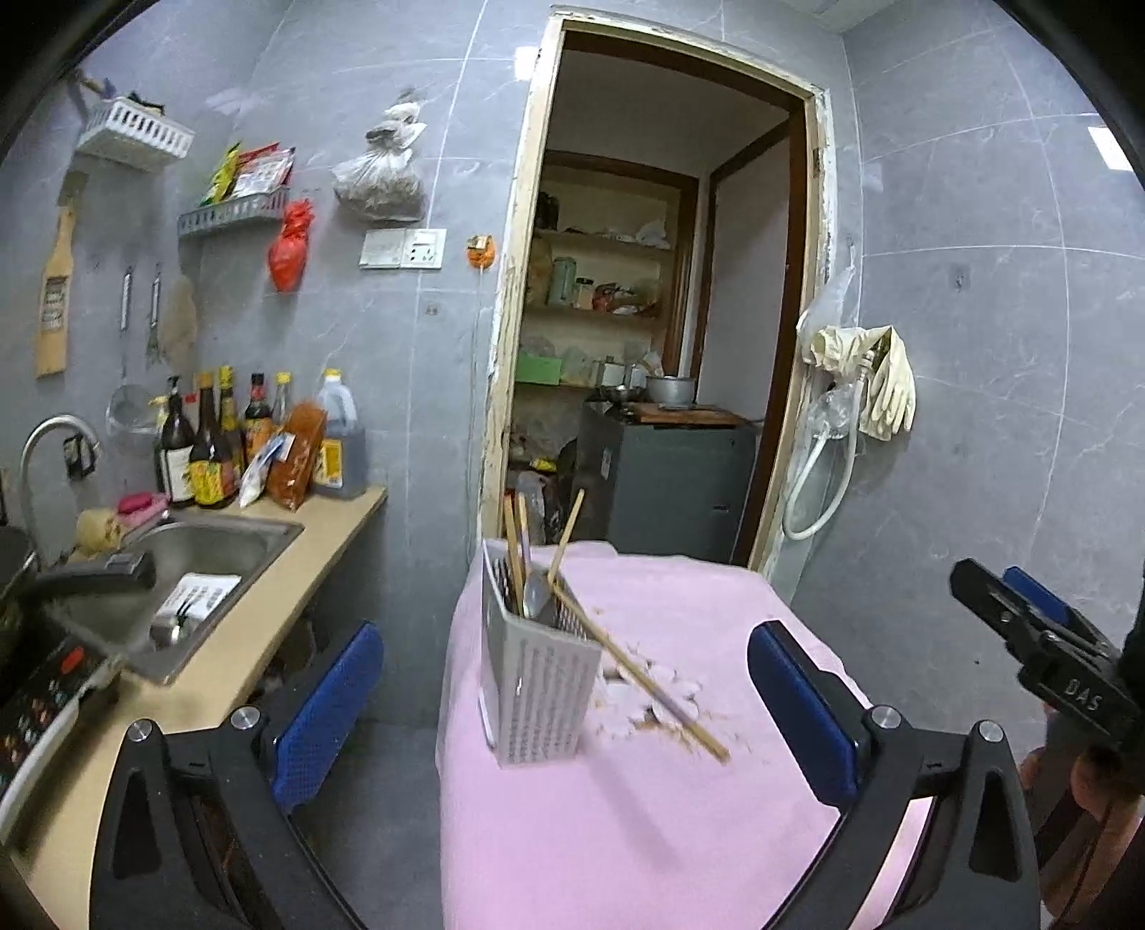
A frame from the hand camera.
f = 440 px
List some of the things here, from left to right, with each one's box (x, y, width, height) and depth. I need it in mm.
brown food packet: [267, 401, 60, 111], 710 mm
red plastic bag: [268, 199, 46, 93], 632 mm
clear plastic jug: [312, 368, 56, 131], 766 mm
white plastic basket: [479, 539, 123, 226], 289 mm
metal spoon: [516, 493, 39, 133], 365 mm
gray refrigerator: [573, 401, 184, 163], 1352 mm
white rubber glove: [859, 327, 57, 114], 690 mm

